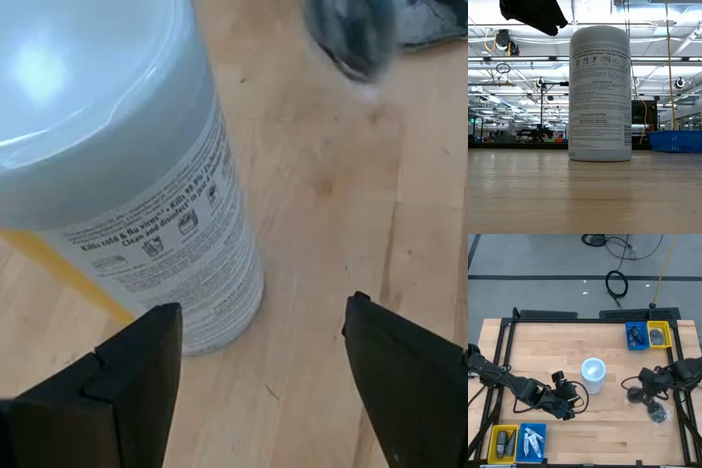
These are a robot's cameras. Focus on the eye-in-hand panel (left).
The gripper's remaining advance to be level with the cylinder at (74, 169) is 2 cm.
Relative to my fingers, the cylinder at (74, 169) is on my left.
